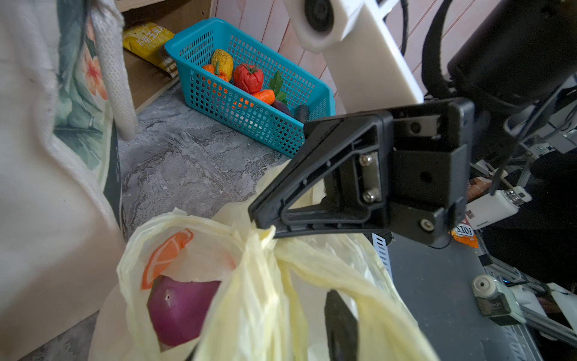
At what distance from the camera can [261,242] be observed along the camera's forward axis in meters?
0.098

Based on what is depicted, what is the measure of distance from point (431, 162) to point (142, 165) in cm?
37.3

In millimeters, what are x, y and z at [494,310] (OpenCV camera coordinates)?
(485, 264, 461)

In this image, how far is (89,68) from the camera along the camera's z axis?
0.549 ft

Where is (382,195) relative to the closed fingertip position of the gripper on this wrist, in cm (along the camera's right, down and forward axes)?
(5.9, -4.6, 2.2)

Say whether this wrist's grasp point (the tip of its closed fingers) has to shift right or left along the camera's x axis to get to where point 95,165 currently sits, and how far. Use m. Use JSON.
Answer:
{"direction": "left", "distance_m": 0.127}

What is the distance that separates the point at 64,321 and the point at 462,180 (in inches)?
13.49

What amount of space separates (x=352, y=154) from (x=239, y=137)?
38.5 centimetres

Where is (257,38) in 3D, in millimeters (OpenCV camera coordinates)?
(-69, -385, 565)

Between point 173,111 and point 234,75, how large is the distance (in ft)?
0.620

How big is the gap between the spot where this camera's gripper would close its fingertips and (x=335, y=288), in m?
0.027

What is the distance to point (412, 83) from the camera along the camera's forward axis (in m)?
0.108

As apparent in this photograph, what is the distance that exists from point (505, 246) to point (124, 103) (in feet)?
3.453

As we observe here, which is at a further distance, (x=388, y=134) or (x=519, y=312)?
(x=519, y=312)

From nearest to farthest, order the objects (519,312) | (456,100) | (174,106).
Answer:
(456,100), (174,106), (519,312)

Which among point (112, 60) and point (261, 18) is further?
point (261, 18)

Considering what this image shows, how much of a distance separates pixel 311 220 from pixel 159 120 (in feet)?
1.298

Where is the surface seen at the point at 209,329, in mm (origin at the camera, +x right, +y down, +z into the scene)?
(-26, 49, 74)

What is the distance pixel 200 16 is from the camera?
1.575 feet

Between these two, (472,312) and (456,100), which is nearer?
(456,100)

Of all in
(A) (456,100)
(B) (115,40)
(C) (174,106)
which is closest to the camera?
(A) (456,100)

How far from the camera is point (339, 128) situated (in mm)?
118

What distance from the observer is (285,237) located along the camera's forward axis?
0.116 m

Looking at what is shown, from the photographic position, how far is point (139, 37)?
0.422 m

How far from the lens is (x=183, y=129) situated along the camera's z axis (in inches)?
15.70

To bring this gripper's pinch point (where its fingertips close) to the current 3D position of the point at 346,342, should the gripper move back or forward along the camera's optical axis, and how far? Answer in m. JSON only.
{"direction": "back", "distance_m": 0.028}

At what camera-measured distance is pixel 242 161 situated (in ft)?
1.376
